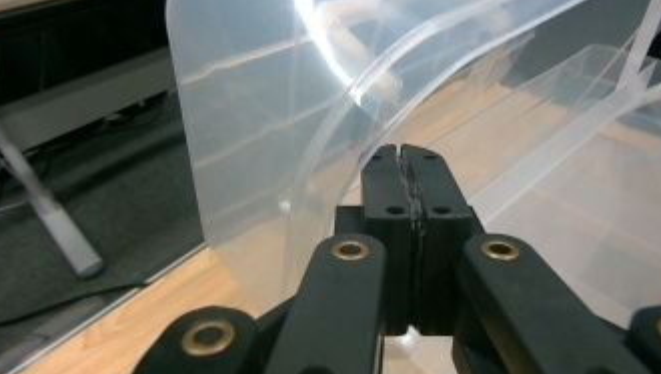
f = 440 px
**Question:** Which of the spot at (125, 359) and the spot at (129, 161) is at the front, depth-wise?
**Answer:** The spot at (125, 359).

